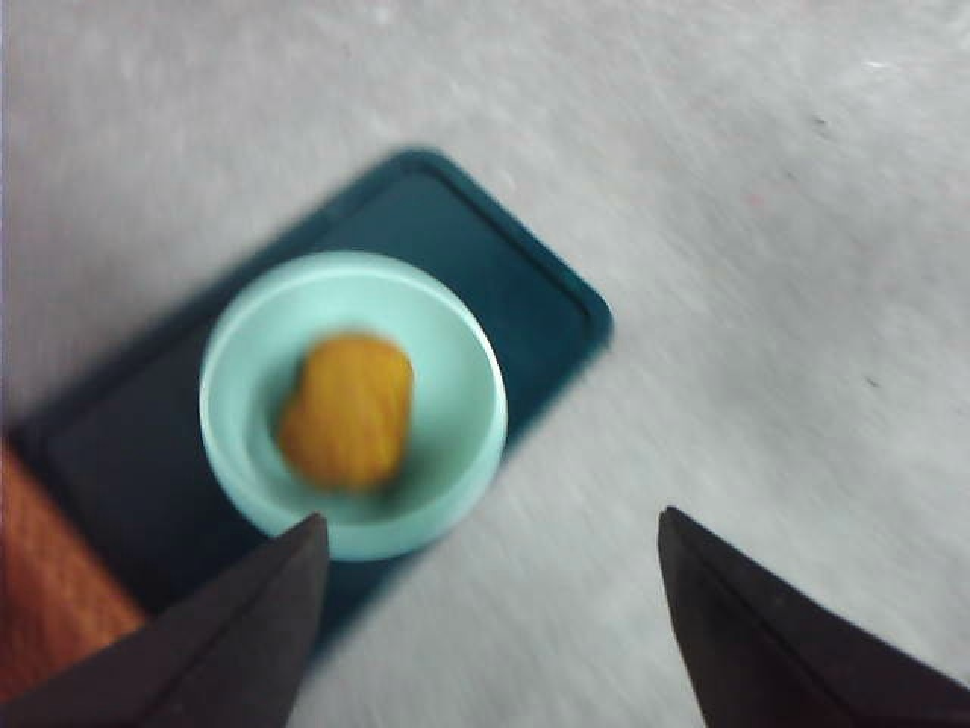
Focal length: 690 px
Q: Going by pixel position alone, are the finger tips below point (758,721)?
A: No.
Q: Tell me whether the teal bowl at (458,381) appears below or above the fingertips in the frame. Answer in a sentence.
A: The teal bowl at (458,381) appears above the fingertips in the frame.
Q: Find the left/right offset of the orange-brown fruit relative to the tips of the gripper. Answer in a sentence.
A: Relative to the jaws, the side-to-side position of the orange-brown fruit is 6.4 cm left.
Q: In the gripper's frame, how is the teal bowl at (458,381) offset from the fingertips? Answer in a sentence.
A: The hand-frame displacement from the fingertips to the teal bowl at (458,381) is 1.9 cm left, 4.7 cm down and 18.9 cm forward.
